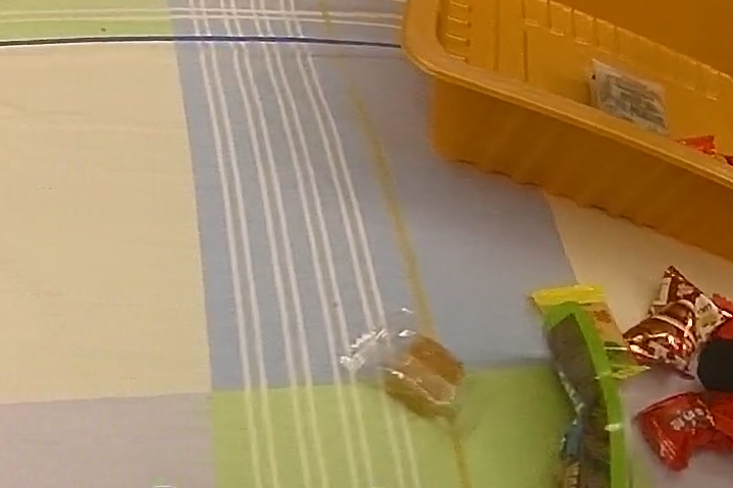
Q1. Suppose the small brown candy at column 409, row 371 is moved to where the long green packet at column 586, row 420 now sits. Which way does it go in the image, left or right?
A1. right

Q2. Pushing the long green packet at column 586, row 420 rightward: does that bring it nearer the image centre?
A2. no

